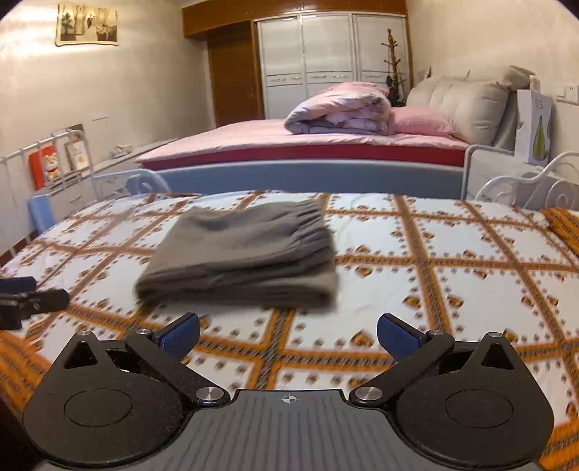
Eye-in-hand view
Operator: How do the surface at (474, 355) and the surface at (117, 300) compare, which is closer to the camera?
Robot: The surface at (474, 355).
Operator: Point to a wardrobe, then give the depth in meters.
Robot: (326, 54), 3.08 meters
